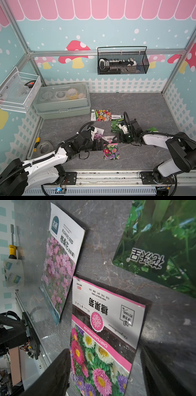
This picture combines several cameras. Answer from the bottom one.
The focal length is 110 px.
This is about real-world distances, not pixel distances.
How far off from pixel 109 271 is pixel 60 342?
0.186m

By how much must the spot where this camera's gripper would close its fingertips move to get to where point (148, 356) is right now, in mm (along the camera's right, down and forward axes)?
(31, -7, -15)

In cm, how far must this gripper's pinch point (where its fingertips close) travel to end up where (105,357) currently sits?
4.3

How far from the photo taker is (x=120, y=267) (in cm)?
10.2

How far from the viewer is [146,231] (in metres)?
0.082

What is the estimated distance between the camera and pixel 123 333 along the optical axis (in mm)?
110

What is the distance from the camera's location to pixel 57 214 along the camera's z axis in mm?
185

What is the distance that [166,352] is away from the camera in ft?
0.270

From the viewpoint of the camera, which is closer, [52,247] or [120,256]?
[120,256]

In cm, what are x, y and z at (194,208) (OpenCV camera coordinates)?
(5.8, -5.0, 6.1)

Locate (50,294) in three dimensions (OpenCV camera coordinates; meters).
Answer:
(-0.099, -0.008, 0.238)

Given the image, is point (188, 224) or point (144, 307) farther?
point (144, 307)

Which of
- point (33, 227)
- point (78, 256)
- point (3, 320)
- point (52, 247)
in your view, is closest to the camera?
point (78, 256)

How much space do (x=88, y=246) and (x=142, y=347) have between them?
12.1 cm

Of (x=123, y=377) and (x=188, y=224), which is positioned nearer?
(x=188, y=224)

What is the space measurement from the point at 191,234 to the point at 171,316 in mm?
51

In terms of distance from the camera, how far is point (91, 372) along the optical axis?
0.161 meters

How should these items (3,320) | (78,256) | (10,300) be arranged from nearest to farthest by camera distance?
1. (78,256)
2. (3,320)
3. (10,300)

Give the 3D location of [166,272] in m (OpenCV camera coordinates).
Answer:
(0.049, -0.017, 0.075)

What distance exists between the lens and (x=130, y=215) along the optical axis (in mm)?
90

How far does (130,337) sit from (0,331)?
0.696 feet

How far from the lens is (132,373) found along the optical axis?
109mm

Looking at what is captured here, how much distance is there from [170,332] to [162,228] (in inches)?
2.80

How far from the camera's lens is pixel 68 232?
0.541 feet

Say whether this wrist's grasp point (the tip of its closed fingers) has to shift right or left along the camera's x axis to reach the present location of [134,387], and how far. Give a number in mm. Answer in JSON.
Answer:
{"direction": "right", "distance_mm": 30}

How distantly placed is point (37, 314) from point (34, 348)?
113 mm

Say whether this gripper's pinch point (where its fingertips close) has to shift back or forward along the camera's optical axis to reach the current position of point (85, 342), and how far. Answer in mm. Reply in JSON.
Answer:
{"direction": "forward", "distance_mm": 66}
